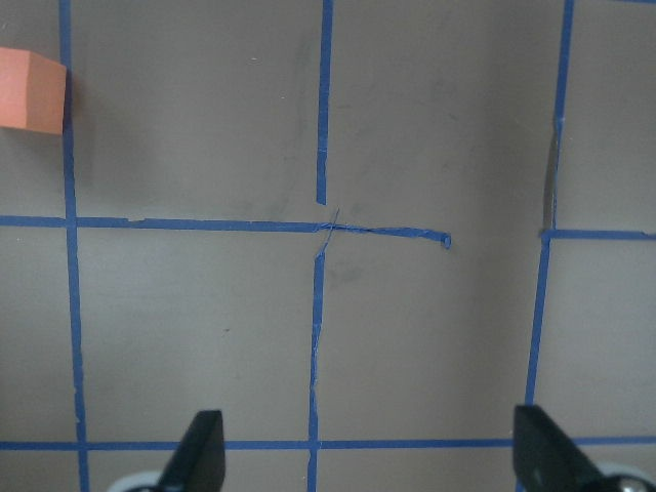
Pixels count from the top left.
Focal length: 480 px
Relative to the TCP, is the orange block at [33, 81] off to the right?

No.

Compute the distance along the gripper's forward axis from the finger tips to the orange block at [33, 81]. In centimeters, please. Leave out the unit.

25.1

